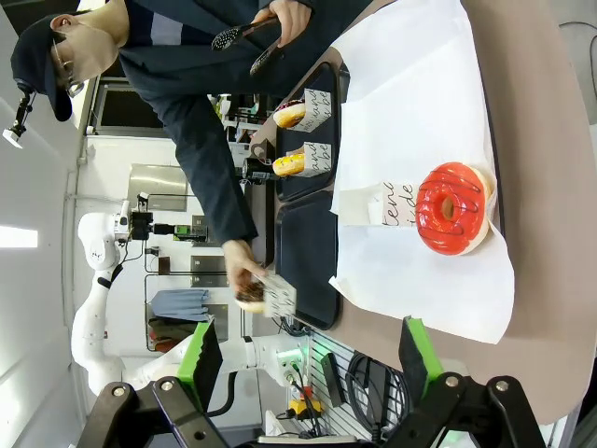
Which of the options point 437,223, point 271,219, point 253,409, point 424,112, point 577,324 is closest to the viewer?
point 577,324

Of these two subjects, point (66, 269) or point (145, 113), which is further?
point (145, 113)

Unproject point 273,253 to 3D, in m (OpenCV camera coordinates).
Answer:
(-0.073, 0.065, 0.963)

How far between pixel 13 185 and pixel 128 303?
1629 millimetres

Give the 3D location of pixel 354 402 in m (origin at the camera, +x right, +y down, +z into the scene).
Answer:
(0.141, 0.436, 0.773)

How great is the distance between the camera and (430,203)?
330 millimetres

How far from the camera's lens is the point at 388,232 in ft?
1.457

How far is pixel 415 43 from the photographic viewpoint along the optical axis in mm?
388

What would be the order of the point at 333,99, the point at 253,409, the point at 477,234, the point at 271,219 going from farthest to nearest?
the point at 253,409, the point at 271,219, the point at 333,99, the point at 477,234

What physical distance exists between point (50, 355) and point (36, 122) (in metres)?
2.023

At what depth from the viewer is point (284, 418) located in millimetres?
1048

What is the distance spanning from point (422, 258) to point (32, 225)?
2926 millimetres

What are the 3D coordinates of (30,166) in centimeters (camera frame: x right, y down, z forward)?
(-217.2, -51.7, 207.7)

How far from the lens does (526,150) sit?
263 millimetres

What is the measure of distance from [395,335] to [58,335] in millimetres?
3226

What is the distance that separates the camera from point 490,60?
0.291 m

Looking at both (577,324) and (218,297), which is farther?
(218,297)

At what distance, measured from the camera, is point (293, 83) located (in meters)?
0.798

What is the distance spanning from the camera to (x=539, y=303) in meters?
0.247

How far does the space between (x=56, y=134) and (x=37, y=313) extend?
1.574 meters

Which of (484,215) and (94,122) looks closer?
(484,215)

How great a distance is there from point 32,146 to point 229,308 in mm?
2370

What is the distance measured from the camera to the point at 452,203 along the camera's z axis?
0.308m
